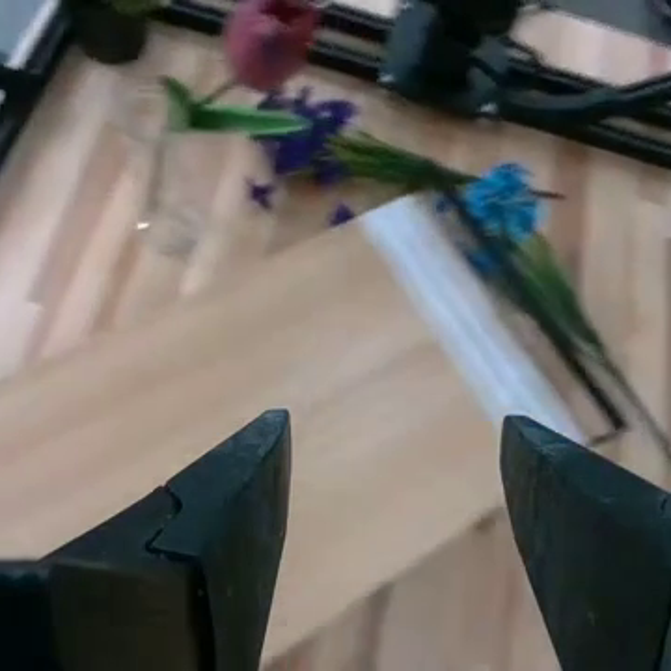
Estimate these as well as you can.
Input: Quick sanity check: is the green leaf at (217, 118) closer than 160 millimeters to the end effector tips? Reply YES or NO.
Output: NO.
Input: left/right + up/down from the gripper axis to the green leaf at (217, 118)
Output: 87 millimeters left / 57 millimeters up.
